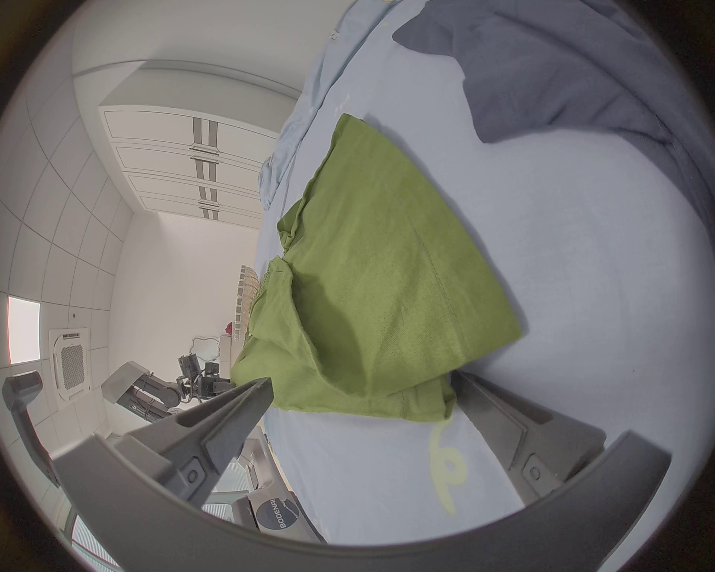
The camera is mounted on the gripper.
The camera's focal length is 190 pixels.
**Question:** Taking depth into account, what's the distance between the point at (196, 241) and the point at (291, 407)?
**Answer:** Around 2.979 m, point to point.

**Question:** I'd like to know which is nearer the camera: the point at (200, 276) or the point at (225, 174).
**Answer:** That would be the point at (225, 174).

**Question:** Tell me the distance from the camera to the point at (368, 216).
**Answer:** I'd estimate 0.129 m.

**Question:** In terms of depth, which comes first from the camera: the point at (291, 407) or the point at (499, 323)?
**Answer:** Looks like the point at (499, 323).

